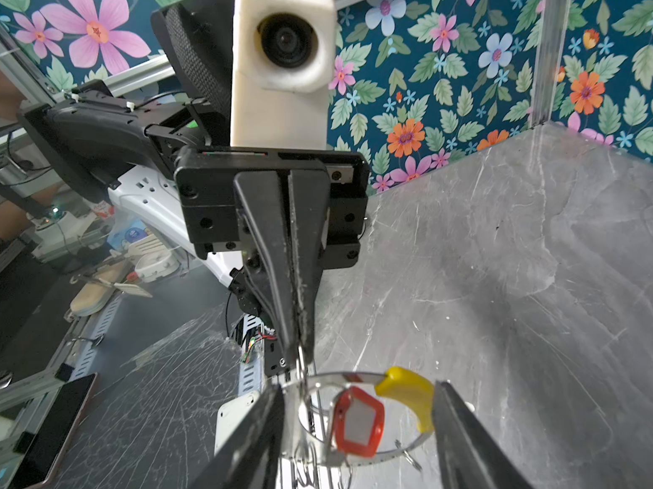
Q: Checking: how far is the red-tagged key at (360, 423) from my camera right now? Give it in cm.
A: 7.5cm
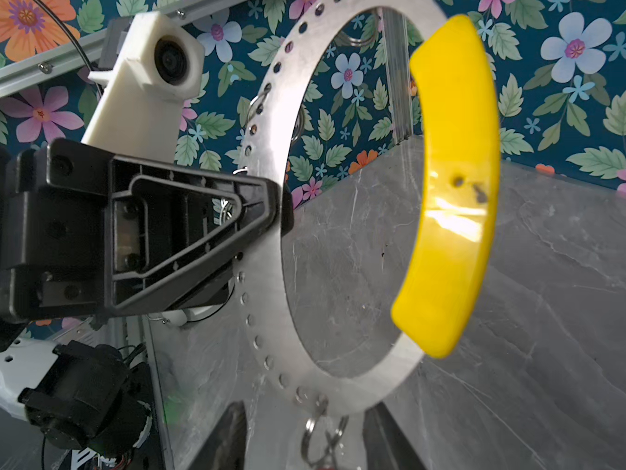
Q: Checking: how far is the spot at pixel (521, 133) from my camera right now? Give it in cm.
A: 60.4cm
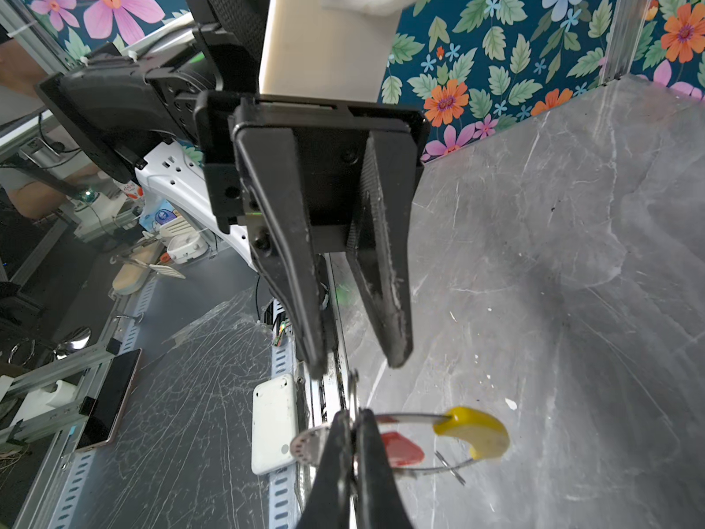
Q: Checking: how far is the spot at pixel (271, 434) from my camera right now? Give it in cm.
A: 39.9cm
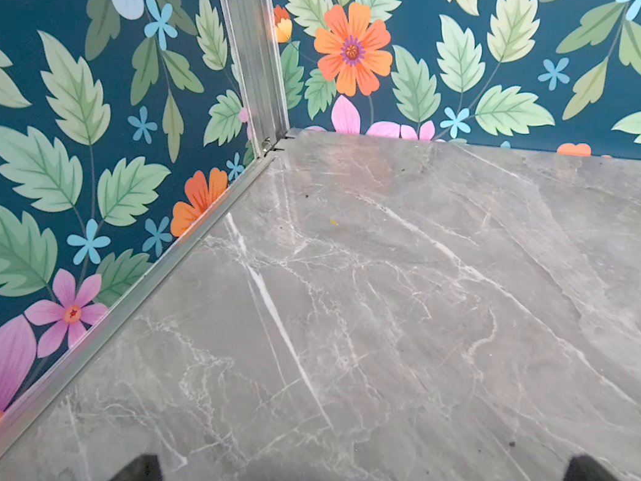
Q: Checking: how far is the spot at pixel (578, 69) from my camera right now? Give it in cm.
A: 36.8cm
